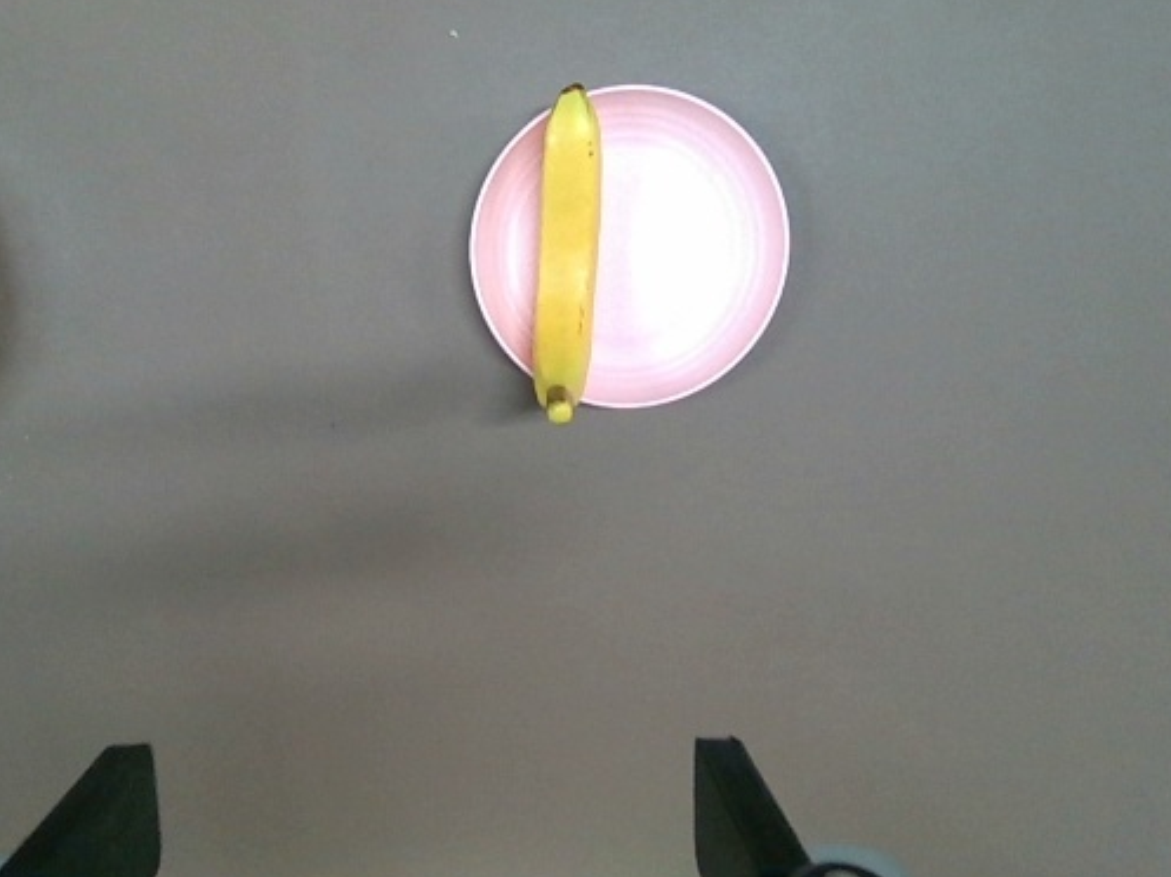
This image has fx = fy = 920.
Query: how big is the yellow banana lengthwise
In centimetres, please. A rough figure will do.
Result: 19
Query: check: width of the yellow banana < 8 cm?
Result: Yes.
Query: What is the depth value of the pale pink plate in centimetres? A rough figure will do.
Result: 58
